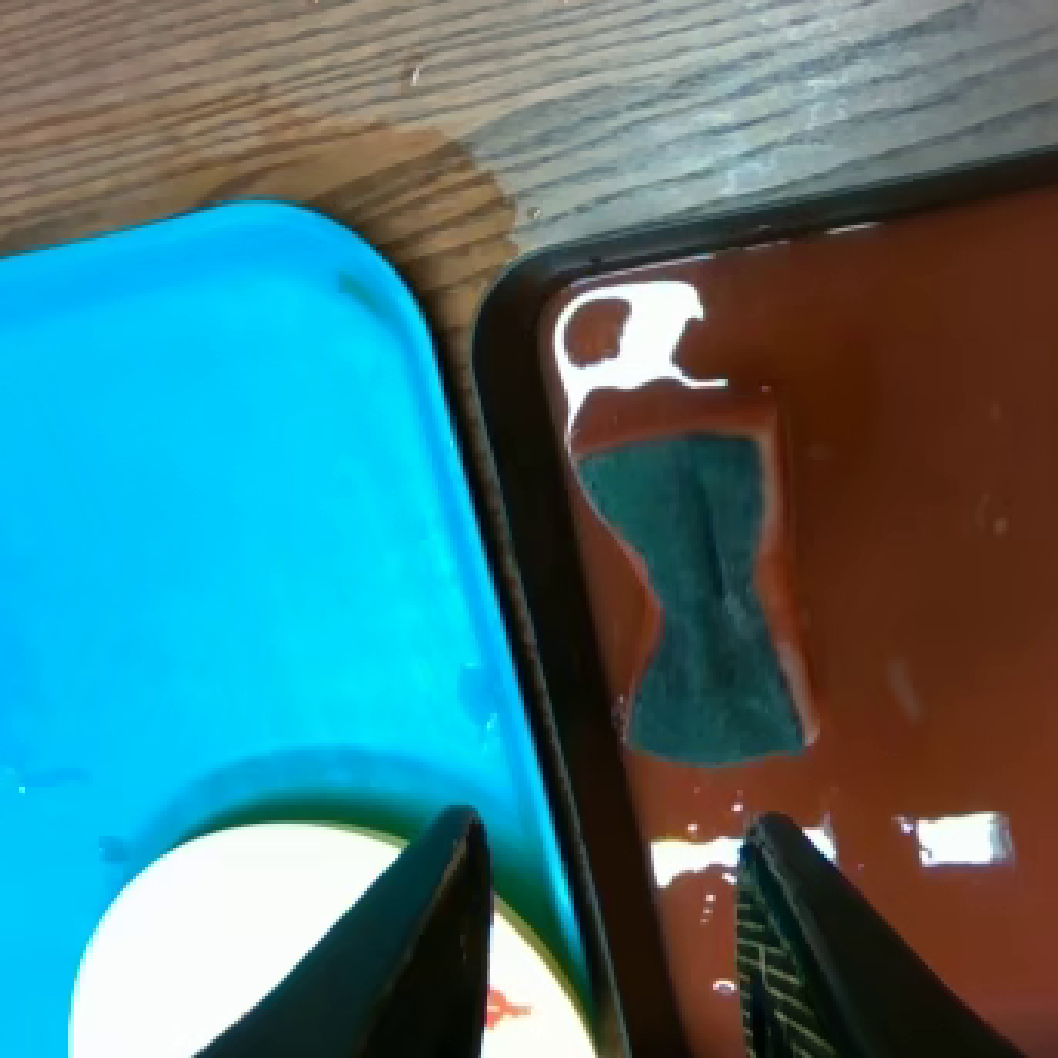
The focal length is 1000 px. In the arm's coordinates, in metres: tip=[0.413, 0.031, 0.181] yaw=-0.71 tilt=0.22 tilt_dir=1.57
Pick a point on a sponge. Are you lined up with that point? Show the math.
Sponge: at (683, 485)
Where the gripper would land: (704, 480)
Offset right in the picture: about -0.006 m
Offset up in the picture: about -0.002 m
Picture right, in the arm's axes = (cos(yaw), sin(yaw)) = (cos(-0.71), sin(-0.71)) = (0.758, -0.652)
Picture up, in the arm's axes = (-sin(yaw), cos(yaw)) = (0.652, 0.758)
Move = offset right * picture right + offset up * picture up = -0.006 * (0.758, -0.652) + (-0.002) * (0.652, 0.758) = (-0.006, 0.002) m
Goal = tip + move = (0.413, 0.031) + (-0.006, 0.002) = (0.407, 0.033) m
Distance to move = sqrt((-0.006)^2 + 0.002^2) = 0.006 m
Lined up (within 0.02 m)? 0.006 < 0.02, so yes
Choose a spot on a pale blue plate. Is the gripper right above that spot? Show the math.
Pale blue plate: at (66, 612)
Where the gripper would land: (704, 480)
Offset right in the picture: about -0.204 m
Offset up in the picture: about -0.060 m
Picture right, in the arm's axes = (cos(yaw), sin(yaw)) = (cos(-0.71), sin(-0.71)) = (0.758, -0.652)
Picture up, in the arm's axes = (-sin(yaw), cos(yaw)) = (0.652, 0.758)
Move = offset right * picture right + offset up * picture up = -0.204 * (0.758, -0.652) + (-0.060) * (0.652, 0.758) = (-0.194, 0.088) m
Goal = tip + move = (0.413, 0.031) + (-0.194, 0.088) = (0.219, 0.119) m
Distance to move = sqrt((-0.194)^2 + 0.088^2) = 0.213 m
Lined up (within 0.02 m)? 0.213 >= 0.02, so no
